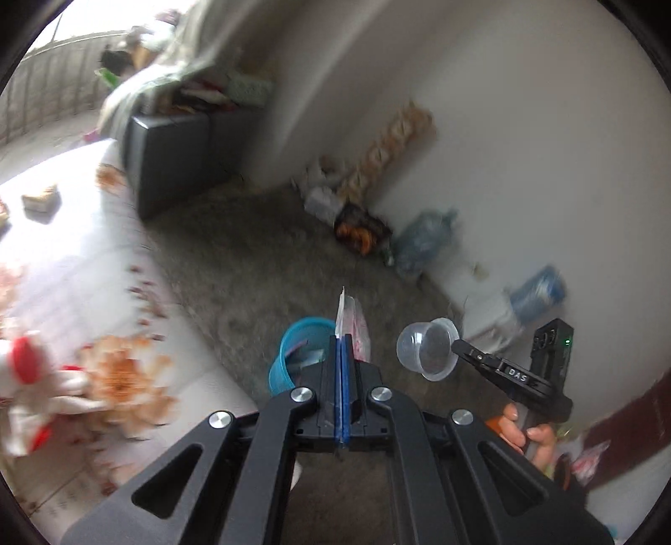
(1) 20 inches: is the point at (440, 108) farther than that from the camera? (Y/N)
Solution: Y
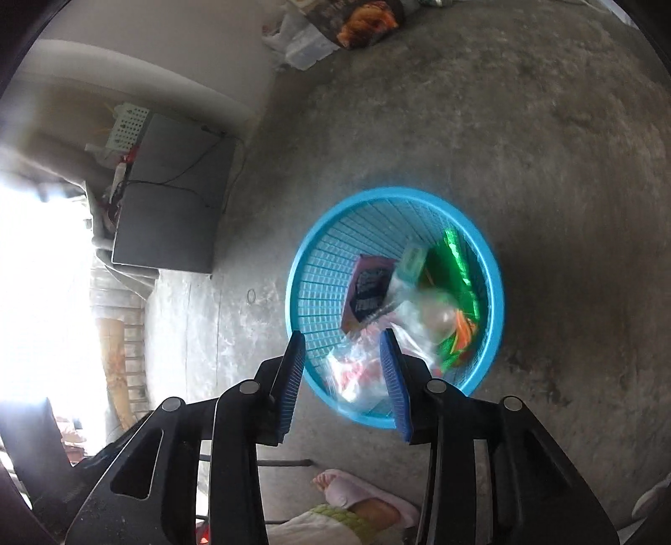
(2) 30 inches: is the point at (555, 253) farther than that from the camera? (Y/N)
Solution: N
